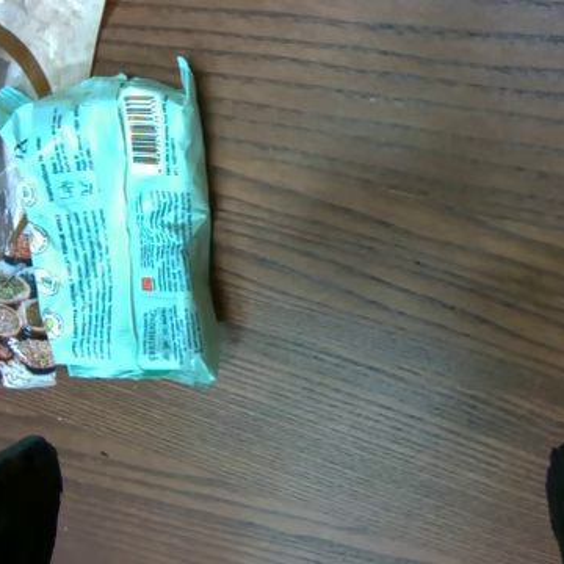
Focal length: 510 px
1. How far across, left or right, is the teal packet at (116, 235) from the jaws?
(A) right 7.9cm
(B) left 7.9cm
B
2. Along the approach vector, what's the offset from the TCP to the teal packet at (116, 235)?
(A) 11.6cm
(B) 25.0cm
A
